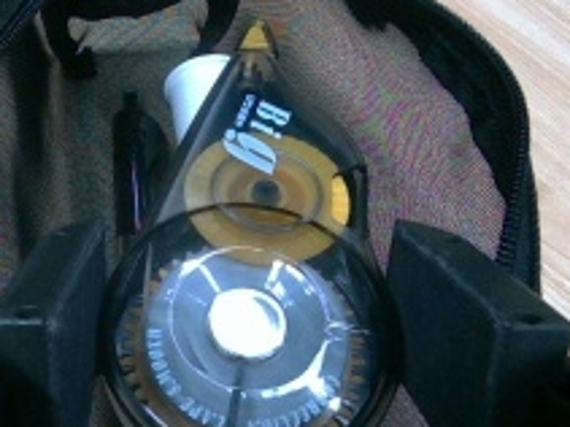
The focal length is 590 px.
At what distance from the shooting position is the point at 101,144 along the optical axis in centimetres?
17.6

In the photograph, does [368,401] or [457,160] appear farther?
[457,160]

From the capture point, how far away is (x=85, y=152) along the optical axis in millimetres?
173

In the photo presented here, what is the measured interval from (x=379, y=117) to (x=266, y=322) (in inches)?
5.17

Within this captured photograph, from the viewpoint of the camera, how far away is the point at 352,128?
20.3 cm

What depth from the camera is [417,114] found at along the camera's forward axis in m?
0.208

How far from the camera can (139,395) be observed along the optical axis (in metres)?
0.082

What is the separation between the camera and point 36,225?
158 mm

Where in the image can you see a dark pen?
[139,171]

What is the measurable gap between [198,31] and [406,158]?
0.082m

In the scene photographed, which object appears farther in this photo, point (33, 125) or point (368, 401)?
point (33, 125)

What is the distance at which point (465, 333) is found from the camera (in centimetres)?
8.2

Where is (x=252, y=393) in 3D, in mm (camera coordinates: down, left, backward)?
(26, 5, -84)

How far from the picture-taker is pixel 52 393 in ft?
0.222

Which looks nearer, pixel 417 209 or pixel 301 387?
pixel 301 387

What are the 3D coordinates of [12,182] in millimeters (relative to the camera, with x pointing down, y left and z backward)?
(-9, 79, -162)

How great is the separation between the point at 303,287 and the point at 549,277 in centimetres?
12.7

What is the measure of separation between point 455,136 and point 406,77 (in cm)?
2.7
